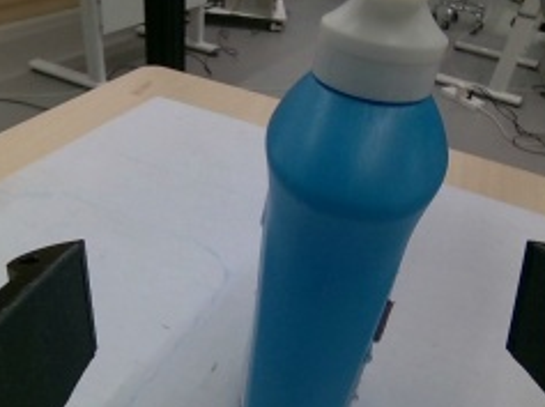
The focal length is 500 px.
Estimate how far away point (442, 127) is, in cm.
13.6
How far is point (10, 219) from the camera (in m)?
0.350
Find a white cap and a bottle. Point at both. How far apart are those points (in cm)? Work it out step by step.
White cap: at (380, 35), depth ≈ 11.8 cm
Bottle: at (357, 141), depth ≈ 12.3 cm
Offset in the image plane ≈ 2.5 cm
Depth offset = 12.3 - 11.8 = 0.5 cm
Straight-line distance = sqrt(offset in the image plane^2 + depth offset^2) = sqrt(2.5^2 + 0.5^2) = 2.5 cm
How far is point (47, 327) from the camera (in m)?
0.086
